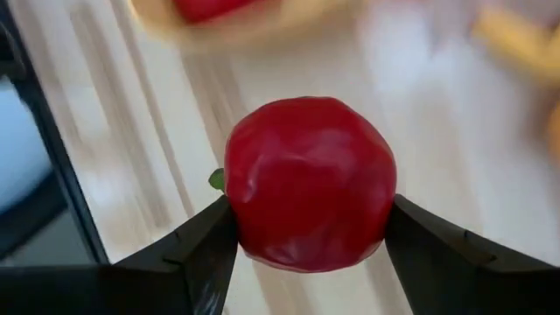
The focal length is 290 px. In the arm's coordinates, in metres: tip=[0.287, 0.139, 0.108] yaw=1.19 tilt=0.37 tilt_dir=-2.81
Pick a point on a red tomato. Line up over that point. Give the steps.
Red tomato: at (305, 183)
Where the gripper would land: (311, 208)
Error right in the image ≈ 0.001 m
Error up in the image ≈ 0.012 m
Image right, in the arm's axes = (cos(yaw), sin(yaw)) = (cos(1.19), sin(1.19)) = (0.372, 0.928)
Image up, in the arm's axes = (-sin(yaw), cos(yaw)) = (-0.928, 0.372)
Move = error right * image right + error up * image up = 0.001 * (0.372, 0.928) + 0.012 * (-0.928, 0.372) = (-0.011, 0.005) m
Target = tip + move = (0.287, 0.139) + (-0.011, 0.005) = (0.276, 0.144) m
Distance to move = sqrt((-0.011)^2 + 0.005^2) = 0.012 m
Already lined up (within 0.02 m)? 0.012 < 0.02, so yes
